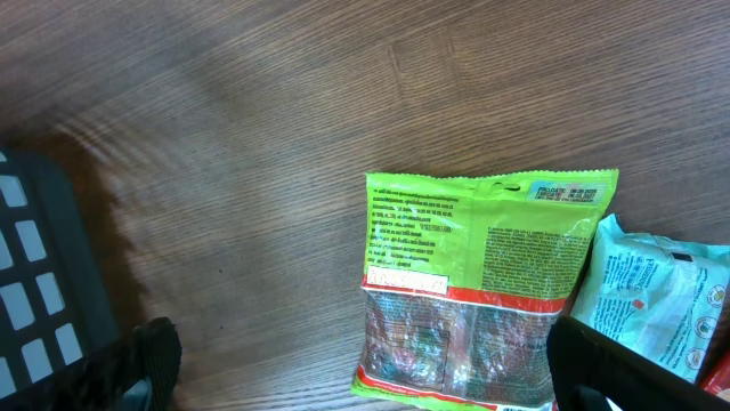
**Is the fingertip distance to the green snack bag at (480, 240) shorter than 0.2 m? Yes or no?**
yes

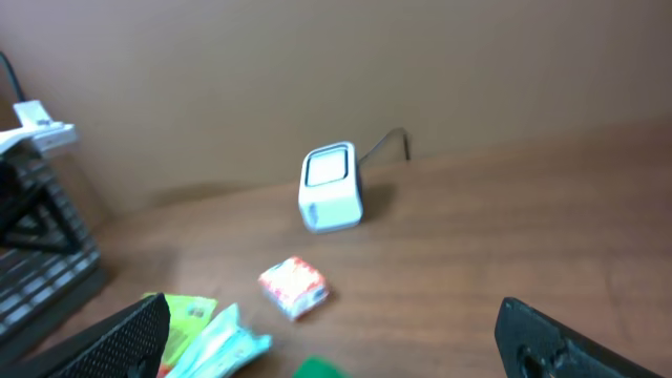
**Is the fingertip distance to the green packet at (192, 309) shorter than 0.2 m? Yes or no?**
no

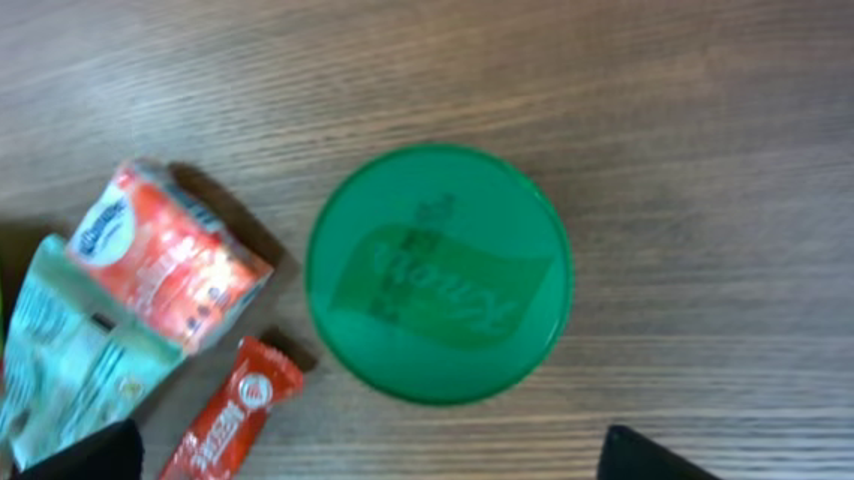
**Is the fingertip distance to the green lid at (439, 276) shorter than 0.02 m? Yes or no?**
no

